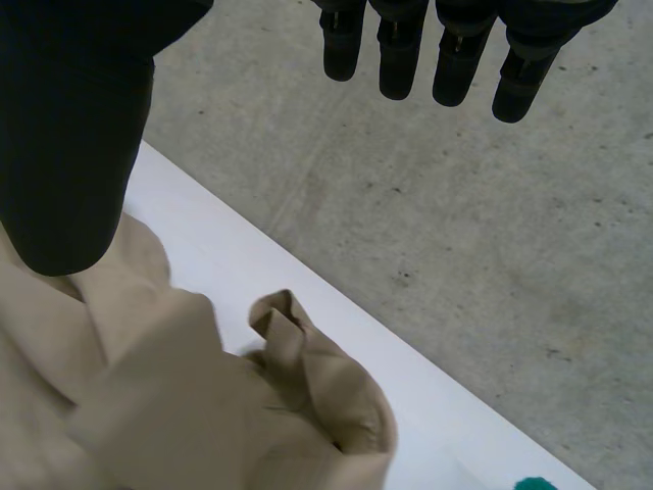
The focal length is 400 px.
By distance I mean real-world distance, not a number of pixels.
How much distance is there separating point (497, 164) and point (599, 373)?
0.923 feet

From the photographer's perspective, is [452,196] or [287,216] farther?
[287,216]

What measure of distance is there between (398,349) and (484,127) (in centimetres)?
31.4

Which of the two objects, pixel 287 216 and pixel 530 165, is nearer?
pixel 530 165

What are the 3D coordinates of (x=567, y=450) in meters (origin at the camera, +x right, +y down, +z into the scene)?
(0.309, 0.264, 0.502)

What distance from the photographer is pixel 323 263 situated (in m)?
0.605

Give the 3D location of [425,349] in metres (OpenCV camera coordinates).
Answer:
(0.143, 0.150, 0.559)

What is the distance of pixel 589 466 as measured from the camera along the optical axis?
1.623ft

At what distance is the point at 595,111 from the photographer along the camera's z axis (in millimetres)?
461

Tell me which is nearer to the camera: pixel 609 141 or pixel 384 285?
pixel 609 141

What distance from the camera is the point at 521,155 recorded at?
0.493 meters

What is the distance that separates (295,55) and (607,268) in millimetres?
502

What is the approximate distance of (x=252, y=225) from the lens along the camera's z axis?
0.630m

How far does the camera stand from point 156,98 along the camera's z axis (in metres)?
0.697

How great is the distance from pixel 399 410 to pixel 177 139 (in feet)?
1.802

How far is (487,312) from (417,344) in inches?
4.09

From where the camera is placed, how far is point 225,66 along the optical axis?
63.8 centimetres

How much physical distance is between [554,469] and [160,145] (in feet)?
2.478

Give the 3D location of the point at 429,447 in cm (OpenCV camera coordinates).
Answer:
(12.2, 23.6, 45.8)

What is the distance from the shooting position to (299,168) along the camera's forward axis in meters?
0.607

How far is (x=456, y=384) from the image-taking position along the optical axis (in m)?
0.544
